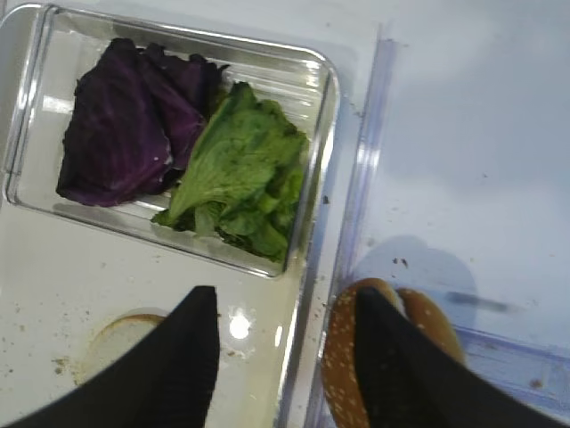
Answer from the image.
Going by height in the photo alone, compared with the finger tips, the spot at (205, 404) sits lower.
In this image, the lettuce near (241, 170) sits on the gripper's left.
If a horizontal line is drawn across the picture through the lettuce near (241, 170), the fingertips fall below it.
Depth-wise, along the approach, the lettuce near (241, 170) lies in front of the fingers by 16.6 centimeters.
